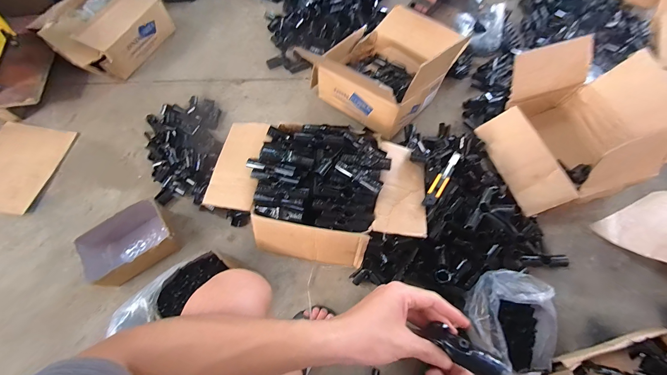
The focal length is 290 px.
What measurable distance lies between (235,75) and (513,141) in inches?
38.83

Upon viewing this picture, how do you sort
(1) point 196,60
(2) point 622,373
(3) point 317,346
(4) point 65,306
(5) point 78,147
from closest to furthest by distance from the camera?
(3) point 317,346, (2) point 622,373, (4) point 65,306, (5) point 78,147, (1) point 196,60

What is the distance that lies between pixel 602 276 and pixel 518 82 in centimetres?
60.8

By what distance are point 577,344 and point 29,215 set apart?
1579 millimetres

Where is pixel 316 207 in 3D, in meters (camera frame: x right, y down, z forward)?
(-0.043, 0.049, 0.719)

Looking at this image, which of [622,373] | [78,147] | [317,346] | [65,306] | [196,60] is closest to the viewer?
[317,346]

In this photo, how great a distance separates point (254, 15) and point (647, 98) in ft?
4.654

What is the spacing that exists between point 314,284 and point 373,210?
0.264 m

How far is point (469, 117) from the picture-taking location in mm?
1019

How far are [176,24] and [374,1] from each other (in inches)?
32.86

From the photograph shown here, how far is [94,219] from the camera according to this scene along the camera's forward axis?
861 mm

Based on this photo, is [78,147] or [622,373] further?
[78,147]

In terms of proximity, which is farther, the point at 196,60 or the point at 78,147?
the point at 196,60

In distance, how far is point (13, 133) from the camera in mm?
959

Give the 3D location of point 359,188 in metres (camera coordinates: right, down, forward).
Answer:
(0.066, 0.004, 0.723)

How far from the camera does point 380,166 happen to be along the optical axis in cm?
75.3

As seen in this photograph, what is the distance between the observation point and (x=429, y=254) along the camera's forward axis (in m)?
0.751

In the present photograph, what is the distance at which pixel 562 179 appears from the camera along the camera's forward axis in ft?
2.555

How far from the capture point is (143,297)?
2.205 ft

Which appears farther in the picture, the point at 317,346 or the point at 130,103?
the point at 130,103

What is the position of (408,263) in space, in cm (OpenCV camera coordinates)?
(19.7, 19.9, 75.4)

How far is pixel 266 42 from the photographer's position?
1135mm

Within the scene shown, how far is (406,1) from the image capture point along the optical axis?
51.32 inches
